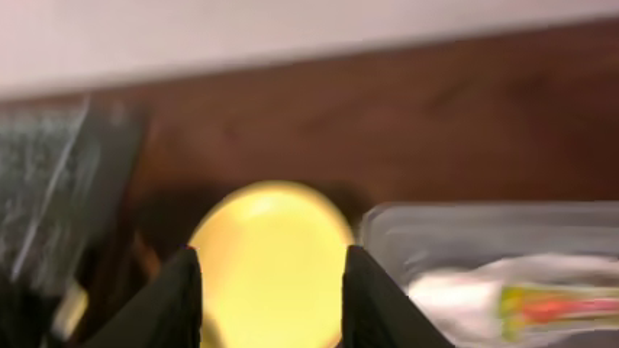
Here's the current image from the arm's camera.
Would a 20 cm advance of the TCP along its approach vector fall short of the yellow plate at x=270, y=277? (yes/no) yes
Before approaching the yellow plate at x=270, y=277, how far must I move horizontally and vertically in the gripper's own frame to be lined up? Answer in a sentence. You'd move 0.3 cm to the right and 27.4 cm down.
